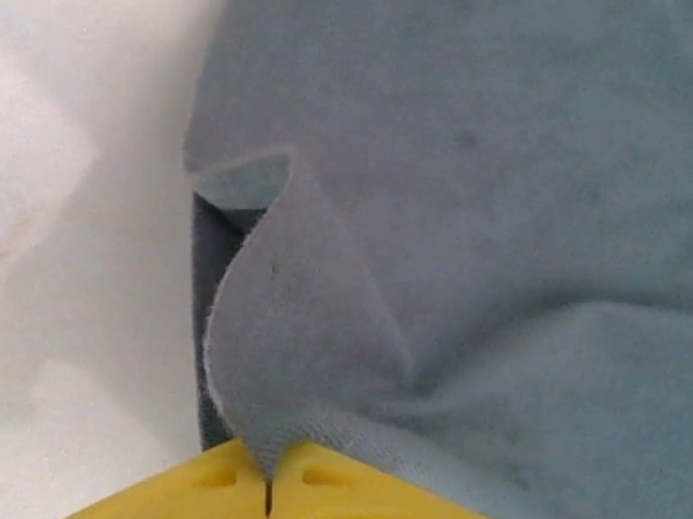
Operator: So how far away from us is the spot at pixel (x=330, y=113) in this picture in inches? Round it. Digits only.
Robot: 10
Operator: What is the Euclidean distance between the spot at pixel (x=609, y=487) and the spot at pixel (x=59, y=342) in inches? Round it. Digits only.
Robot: 9
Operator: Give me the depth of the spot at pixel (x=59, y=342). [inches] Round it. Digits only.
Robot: 8
